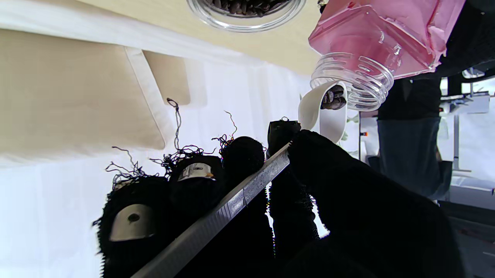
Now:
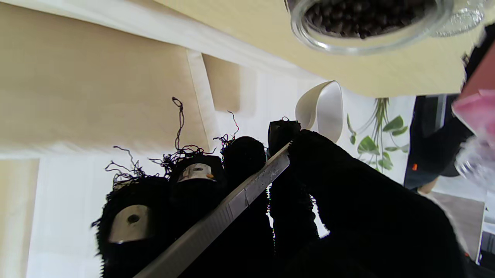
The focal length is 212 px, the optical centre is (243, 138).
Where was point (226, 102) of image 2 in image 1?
[174, 95]
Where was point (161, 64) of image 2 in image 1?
[99, 65]
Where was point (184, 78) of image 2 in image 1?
[127, 76]
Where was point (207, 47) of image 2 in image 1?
[146, 43]
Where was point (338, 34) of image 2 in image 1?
[237, 14]
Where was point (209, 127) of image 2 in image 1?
[160, 122]
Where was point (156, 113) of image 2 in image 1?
[101, 114]
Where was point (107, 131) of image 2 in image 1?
[51, 137]
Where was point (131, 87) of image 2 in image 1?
[70, 91]
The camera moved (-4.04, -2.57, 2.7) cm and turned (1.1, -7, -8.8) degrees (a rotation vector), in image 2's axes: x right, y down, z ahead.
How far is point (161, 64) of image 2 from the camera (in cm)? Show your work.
Same point in image 1: (99, 65)
Lens distortion: small
With the camera's turn undone = (99, 65) rotated by (-1.1, 7, 8.8) degrees = (146, 57)
Shift in x = 146 − 161 = -15 px
Pixels from centre = 146 − 243 = -97 px
Depth = (focal length × move right − pixels from centre × move ahead) ÷ shift = (212 × (-4.04) − (-97) × 2.7) ÷ (-15) = (-856.48 − (-261.9)) ÷ (-15) = -594.58 ÷ (-15) = 39.6 cm
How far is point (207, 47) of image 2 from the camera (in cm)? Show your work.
Same point in image 1: (146, 43)
Lens distortion: small
With the camera's turn undone = (146, 43) rotated by (-1.1, 7, 8.8) degrees = (191, 41)
Shift in x = 191 − 207 = -16 px
Pixels from centre = 191 − 243 = -52 px
Depth = (focal length × move right − pixels from centre × move ahead) ÷ shift = (212 × (-4.04) − (-52) × 2.7) ÷ (-16) = (-856.48 − (-140.4)) ÷ (-16) = -716.08 ÷ (-16) = 44.8 cm
